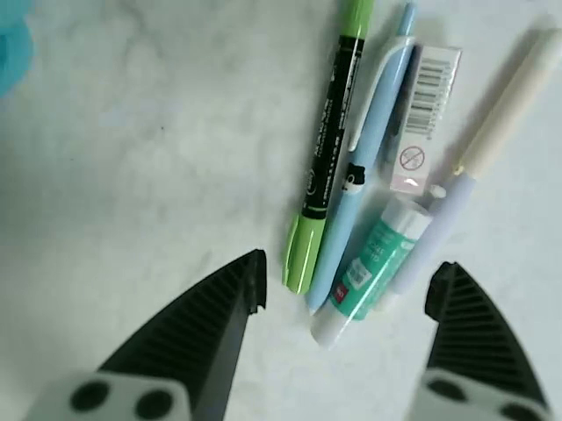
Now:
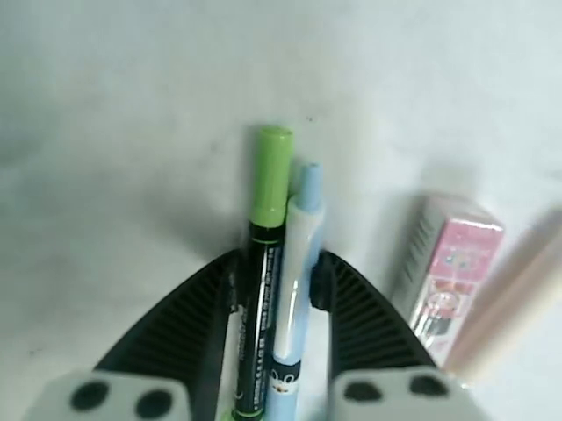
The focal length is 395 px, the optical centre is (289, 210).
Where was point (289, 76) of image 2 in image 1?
out of view
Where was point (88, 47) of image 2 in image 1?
out of view
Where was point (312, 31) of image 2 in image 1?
out of view
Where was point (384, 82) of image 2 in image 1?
out of view
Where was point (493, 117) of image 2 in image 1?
out of view
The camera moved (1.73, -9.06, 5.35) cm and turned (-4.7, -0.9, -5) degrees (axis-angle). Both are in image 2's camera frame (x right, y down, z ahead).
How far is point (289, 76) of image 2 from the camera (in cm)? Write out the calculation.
Same point in image 1: out of view, so can't triangulate
Depth by eye ≈ 12.9 cm
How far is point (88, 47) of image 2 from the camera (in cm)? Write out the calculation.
Same point in image 1: out of view, so can't triangulate
Depth by eye ≈ 12.5 cm
